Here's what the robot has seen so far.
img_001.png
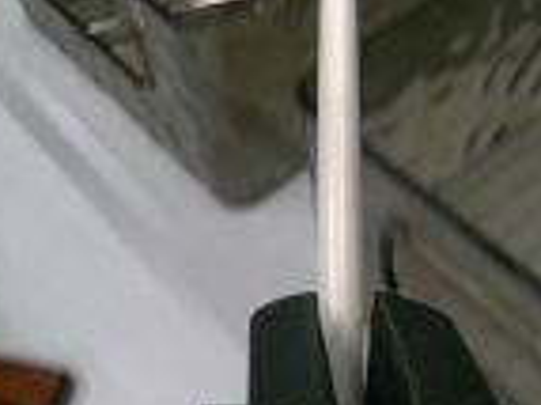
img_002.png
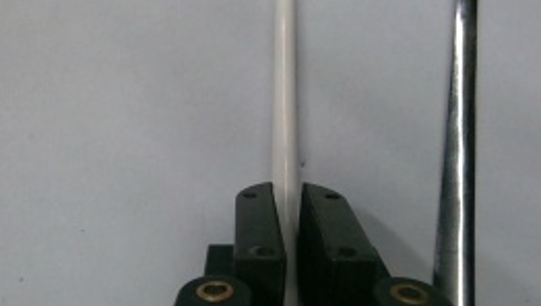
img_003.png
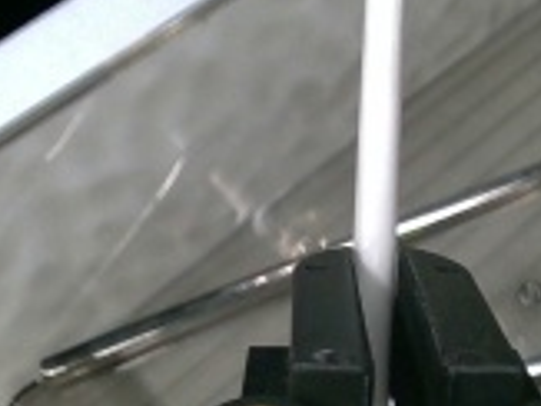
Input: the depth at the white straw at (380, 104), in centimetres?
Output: 10.0 centimetres.
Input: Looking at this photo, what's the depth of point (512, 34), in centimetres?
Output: 24.6 centimetres.
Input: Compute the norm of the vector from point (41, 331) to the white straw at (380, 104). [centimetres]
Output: 12.5 centimetres.
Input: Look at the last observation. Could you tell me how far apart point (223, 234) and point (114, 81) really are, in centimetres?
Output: 6.8 centimetres.
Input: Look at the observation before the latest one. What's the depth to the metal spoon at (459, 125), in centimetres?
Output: 12.1 centimetres.
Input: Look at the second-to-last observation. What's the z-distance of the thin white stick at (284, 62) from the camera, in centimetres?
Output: 12.8 centimetres.
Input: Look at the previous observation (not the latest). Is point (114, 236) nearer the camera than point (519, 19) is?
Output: Yes.
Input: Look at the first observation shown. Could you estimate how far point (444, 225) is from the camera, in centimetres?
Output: 16.6 centimetres.
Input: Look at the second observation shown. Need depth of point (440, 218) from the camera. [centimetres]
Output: 11.2 centimetres.
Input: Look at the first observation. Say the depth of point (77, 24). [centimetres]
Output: 29.1 centimetres.
